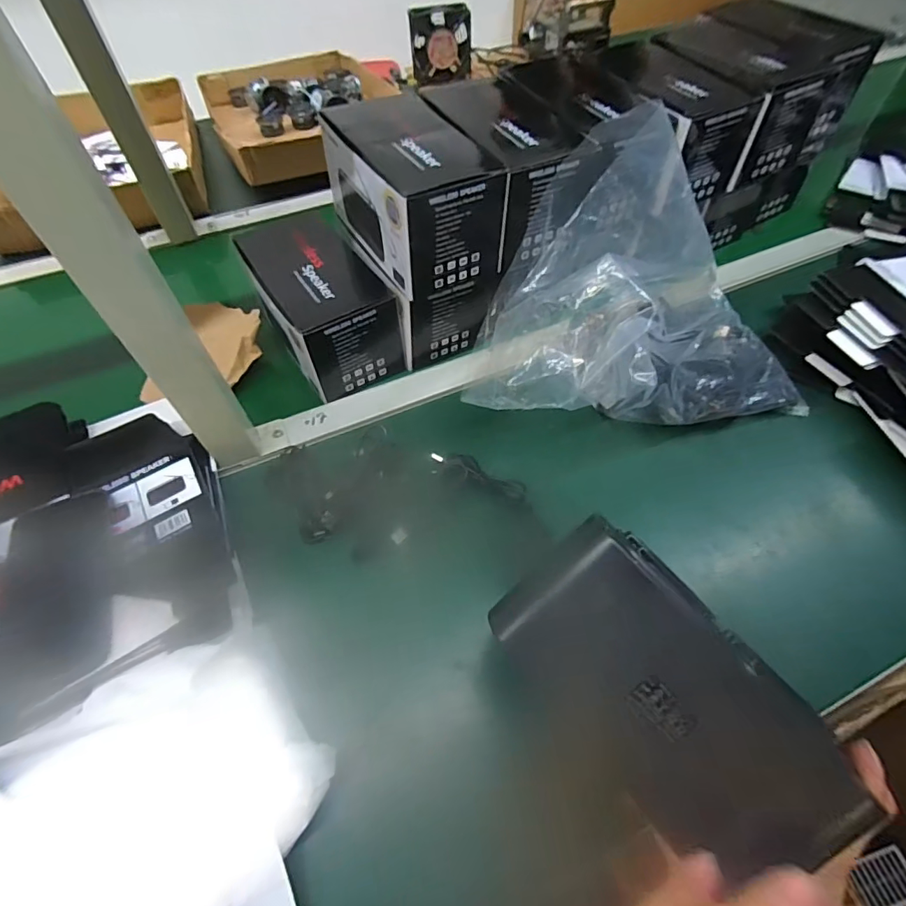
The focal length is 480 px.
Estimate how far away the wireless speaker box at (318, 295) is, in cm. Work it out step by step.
Opposite edges: (281, 219), (376, 385)
True size: about 21.5 cm
Size in the image = sqrt((376 - 281)^2 + (385 - 219)^2) = 191 px
Distance = focal length * true size / size in the image = 480 * 21.5 / 191 = 54.0 cm
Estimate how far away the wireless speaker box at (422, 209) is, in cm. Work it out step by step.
Opposite edges: (411, 92), (412, 300)
True size: about 21.1 cm
Size in the image = sqrt((412 - 411)^2 + (300 - 92)^2) = 208 px
Distance = focal length * true size / size in the image = 480 * 21.1 / 208 = 48.7 cm
